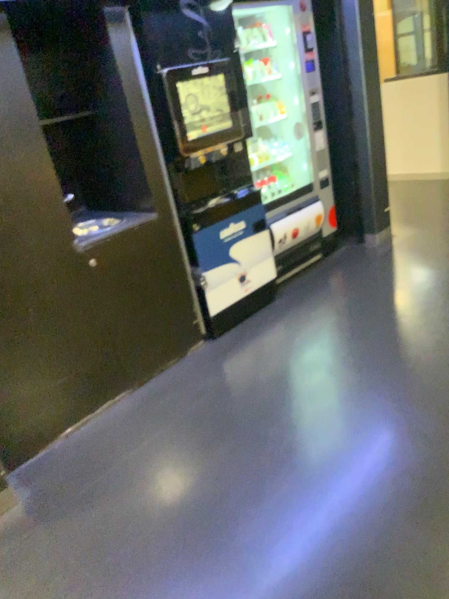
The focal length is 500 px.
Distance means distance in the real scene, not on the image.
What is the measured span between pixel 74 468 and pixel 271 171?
7.59 feet

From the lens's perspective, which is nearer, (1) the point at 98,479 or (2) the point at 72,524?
(2) the point at 72,524

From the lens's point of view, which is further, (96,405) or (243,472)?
(96,405)

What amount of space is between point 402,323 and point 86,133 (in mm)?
2078

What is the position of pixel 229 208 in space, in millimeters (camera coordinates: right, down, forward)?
(35, -518, 3086)

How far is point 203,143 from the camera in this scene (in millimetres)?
2766

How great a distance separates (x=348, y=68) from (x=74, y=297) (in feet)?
8.68

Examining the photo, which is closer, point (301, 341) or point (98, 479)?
point (98, 479)

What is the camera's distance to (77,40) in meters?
2.62

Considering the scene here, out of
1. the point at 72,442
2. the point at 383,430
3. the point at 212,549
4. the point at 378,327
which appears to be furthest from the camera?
the point at 378,327

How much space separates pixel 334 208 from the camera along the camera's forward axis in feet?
13.3

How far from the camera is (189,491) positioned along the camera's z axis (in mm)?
1923

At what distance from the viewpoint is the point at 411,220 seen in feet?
14.2

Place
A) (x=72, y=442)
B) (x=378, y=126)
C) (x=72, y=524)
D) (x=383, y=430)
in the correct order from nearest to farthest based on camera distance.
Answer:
(x=72, y=524), (x=383, y=430), (x=72, y=442), (x=378, y=126)

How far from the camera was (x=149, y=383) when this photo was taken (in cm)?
273

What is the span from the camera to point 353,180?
3918mm

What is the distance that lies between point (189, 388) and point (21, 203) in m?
1.20

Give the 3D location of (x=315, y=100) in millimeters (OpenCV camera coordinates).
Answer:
(695, -1446, 3797)

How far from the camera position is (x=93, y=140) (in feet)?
9.16

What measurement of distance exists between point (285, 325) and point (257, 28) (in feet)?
6.50

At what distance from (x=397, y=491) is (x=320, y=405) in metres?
0.58

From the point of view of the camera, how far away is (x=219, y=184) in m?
3.31

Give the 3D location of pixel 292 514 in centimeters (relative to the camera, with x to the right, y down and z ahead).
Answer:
(24, 76, 173)
